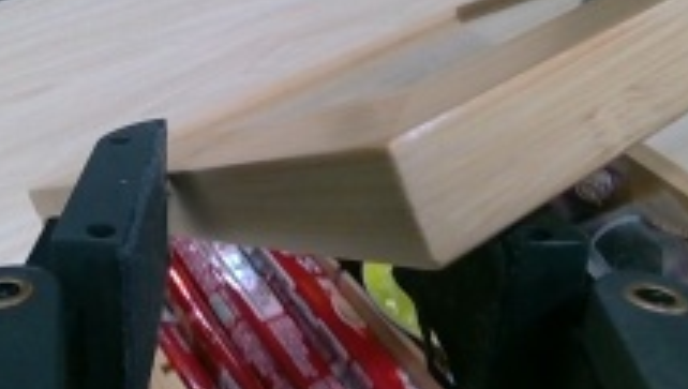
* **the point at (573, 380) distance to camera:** 84 millimeters
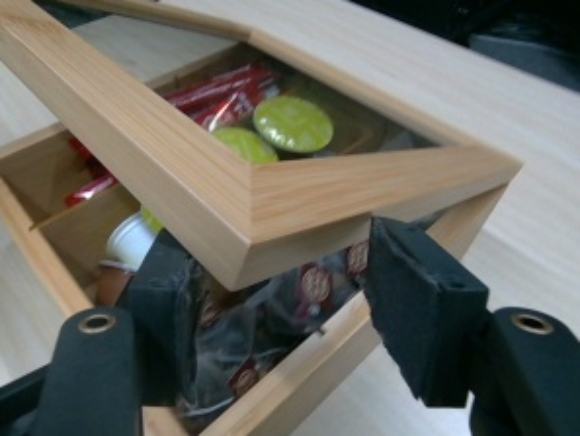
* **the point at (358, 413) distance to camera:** 234 millimeters
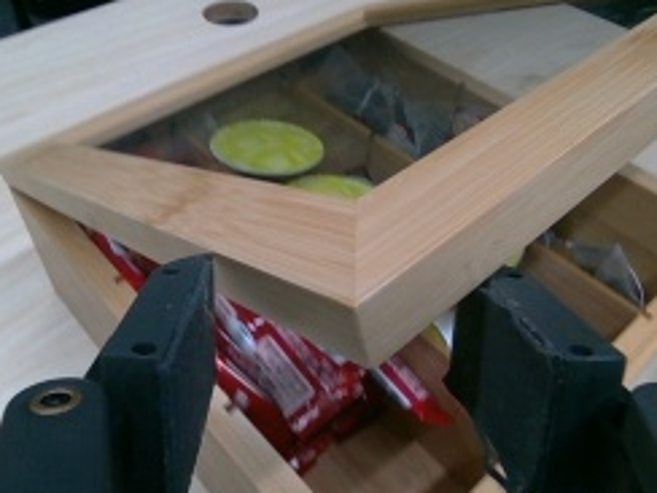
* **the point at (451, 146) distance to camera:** 139 millimeters
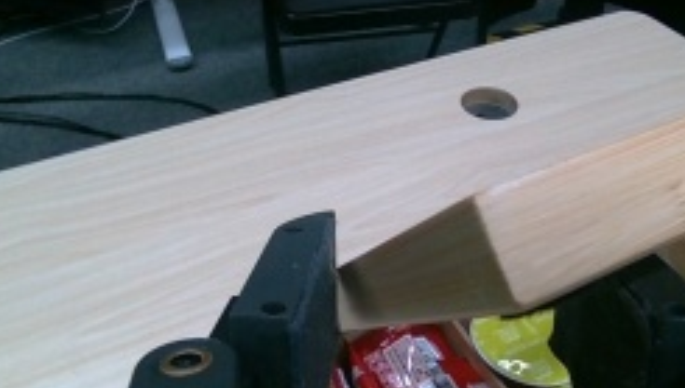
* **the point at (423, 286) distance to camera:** 86 millimeters
